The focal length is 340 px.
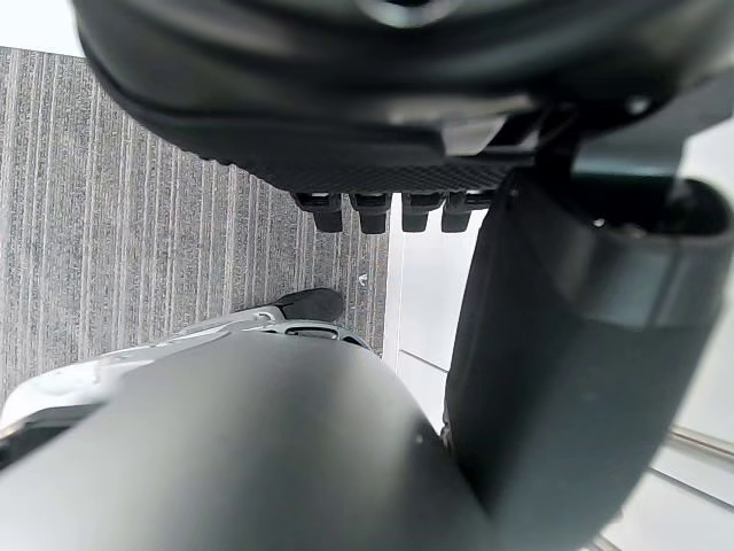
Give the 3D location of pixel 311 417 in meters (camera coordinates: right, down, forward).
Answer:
(-0.016, 0.027, 0.073)

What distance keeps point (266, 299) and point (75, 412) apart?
1.464 feet

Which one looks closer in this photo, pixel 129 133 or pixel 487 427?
pixel 487 427

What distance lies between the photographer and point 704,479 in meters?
0.143

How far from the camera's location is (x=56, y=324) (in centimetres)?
50.5

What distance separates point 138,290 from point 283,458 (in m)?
0.598

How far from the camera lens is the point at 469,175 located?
0.204 ft

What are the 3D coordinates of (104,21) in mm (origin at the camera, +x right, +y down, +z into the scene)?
(-35, -33, 41)

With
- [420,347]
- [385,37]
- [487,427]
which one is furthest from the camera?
[420,347]

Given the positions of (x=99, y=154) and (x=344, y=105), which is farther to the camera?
(x=99, y=154)

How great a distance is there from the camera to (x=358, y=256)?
632mm

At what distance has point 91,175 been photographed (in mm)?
512

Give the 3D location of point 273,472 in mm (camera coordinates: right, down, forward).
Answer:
(-20, 32, 60)

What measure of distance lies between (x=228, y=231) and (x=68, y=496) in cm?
57.1

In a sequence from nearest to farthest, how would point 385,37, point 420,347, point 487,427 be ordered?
point 385,37, point 487,427, point 420,347

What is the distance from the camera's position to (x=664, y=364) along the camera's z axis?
0.152 ft

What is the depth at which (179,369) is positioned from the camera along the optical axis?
0.097 meters

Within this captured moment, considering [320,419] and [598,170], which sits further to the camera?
[320,419]

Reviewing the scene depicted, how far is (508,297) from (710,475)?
165 millimetres

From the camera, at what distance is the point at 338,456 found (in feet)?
0.212

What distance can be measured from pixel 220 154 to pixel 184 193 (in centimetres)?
58.3

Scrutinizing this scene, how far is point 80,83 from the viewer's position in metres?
0.505

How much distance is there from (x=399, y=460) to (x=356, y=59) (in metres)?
0.064
